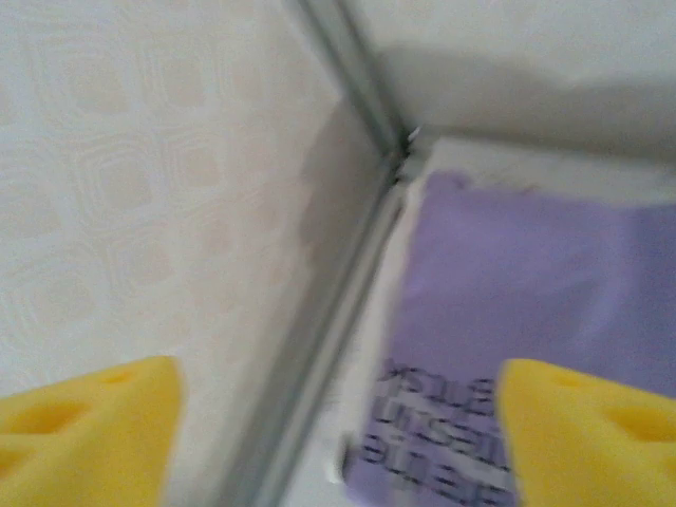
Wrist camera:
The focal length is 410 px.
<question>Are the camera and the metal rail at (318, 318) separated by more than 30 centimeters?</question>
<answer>Yep.</answer>
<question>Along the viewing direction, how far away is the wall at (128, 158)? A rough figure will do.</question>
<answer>About 21 centimeters.</answer>
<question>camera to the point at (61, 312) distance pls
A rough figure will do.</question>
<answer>Depth: 20 centimeters.</answer>
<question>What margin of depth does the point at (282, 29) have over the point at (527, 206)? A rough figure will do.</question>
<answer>It's 5 centimeters deeper.</answer>
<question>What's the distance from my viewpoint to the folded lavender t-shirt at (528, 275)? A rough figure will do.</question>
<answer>Maybe 22 centimeters.</answer>
